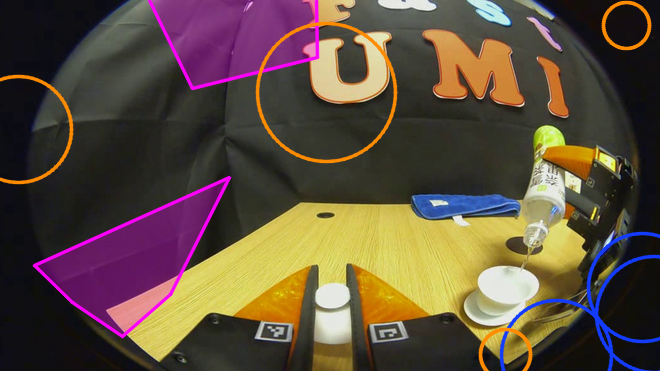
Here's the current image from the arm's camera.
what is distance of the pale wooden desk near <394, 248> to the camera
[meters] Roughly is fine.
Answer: 0.38 m
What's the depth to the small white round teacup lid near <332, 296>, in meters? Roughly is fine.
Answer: 0.10 m
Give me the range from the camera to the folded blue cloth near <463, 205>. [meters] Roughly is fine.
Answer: 0.52 m
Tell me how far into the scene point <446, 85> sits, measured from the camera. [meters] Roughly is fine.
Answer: 0.50 m
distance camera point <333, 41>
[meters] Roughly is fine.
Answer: 0.56 m
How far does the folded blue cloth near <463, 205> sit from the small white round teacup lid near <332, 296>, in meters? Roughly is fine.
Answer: 0.58 m
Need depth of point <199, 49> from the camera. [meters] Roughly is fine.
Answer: 0.41 m
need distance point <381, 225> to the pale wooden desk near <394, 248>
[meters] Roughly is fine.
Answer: 0.14 m
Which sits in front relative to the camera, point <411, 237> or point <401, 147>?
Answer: point <411, 237>
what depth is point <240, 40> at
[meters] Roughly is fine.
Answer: 0.55 m
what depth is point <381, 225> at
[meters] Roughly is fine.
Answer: 0.51 m
